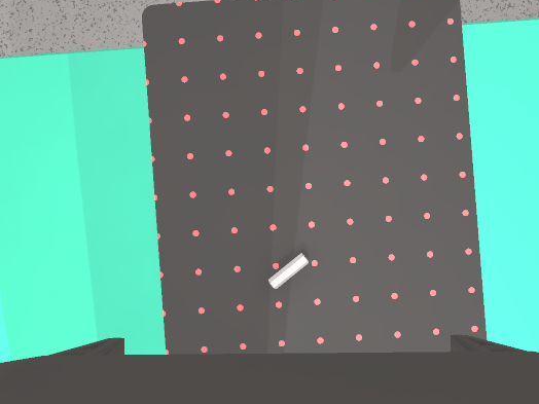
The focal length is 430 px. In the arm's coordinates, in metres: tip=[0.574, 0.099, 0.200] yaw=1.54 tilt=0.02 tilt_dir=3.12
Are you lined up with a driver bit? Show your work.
Driver bit: pixel (288, 270)
Where the gripper would land: (287, 265)
Error right in the picture: about 0.000 m
Error up in the picture: about -0.003 m
Picture right, in the arm's axes = (cos(yaw), sin(yaw)) = (cos(1.54), sin(1.54)) = (0.031, 1.000)
Picture up, in the arm's axes = (-sin(yaw), cos(yaw)) = (-1.000, 0.031)
Move = error right * picture right + error up * picture up = 0.000 * (0.031, 1.000) + (-0.003) * (-1.000, 0.031) = (0.003, 0.000) m
Goal = tip + move = (0.574, 0.099) + (0.003, 0.000) = (0.577, 0.099) m
Distance to move = sqrt(0.003^2 + 0.000^2) = 0.003 m
Lined up (within 0.02 m)? 0.003 < 0.02, so yes
